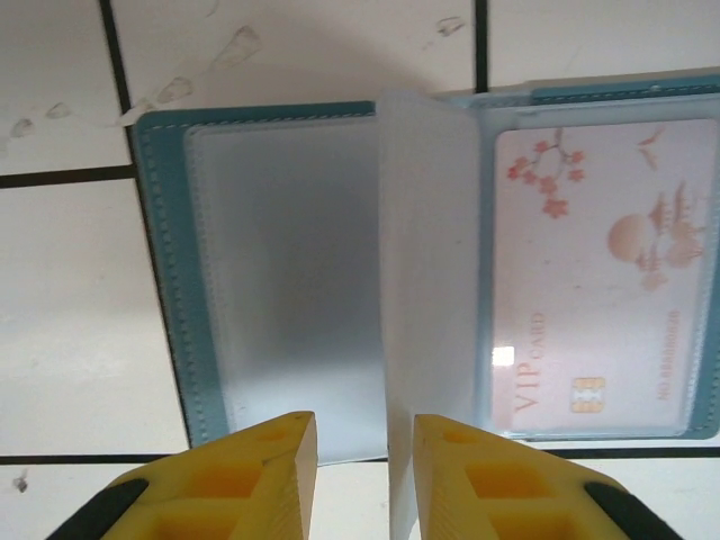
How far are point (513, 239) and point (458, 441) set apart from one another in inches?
2.49

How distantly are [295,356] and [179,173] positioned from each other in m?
0.066

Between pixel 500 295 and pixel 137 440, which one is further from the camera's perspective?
pixel 137 440

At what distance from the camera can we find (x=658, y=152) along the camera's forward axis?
0.372 feet

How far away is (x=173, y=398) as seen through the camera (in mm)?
151

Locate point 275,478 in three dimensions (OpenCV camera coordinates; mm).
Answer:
(-12, 30, 65)

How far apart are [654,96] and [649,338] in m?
0.066

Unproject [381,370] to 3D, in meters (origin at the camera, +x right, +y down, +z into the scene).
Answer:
(0.008, 0.031, 0.142)

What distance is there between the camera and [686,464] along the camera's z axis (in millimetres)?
142

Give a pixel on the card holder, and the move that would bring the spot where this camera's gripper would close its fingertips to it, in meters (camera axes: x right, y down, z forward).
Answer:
[169,282], offset (-0.061, -0.031, 0.046)

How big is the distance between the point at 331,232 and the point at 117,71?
0.246 feet

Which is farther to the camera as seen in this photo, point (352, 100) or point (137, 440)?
point (137, 440)

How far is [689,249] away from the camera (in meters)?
0.117

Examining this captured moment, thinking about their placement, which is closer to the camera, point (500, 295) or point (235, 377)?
point (500, 295)

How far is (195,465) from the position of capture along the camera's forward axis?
0.069 m

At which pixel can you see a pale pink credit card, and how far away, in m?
(596,282), 0.121 m

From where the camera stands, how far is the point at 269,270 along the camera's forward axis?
136 millimetres

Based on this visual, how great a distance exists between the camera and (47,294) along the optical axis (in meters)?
0.145

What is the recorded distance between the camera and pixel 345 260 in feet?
0.436
